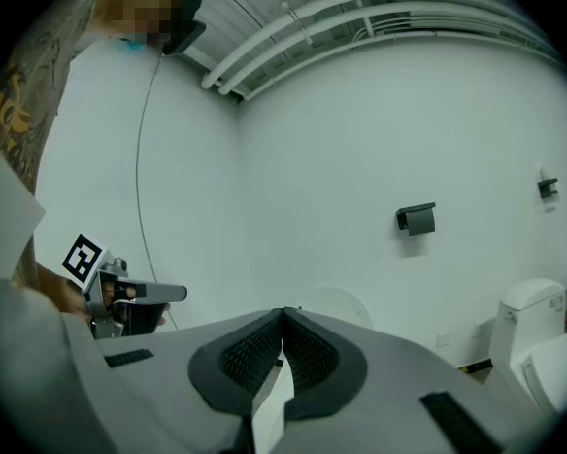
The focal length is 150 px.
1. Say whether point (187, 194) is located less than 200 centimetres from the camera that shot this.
Yes
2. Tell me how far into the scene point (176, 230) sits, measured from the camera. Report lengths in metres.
About 0.728 metres
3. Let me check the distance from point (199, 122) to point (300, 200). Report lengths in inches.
About 42.0 inches
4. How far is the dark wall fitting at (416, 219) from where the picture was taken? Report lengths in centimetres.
About 52.7 centimetres
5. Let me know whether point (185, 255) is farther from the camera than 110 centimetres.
No
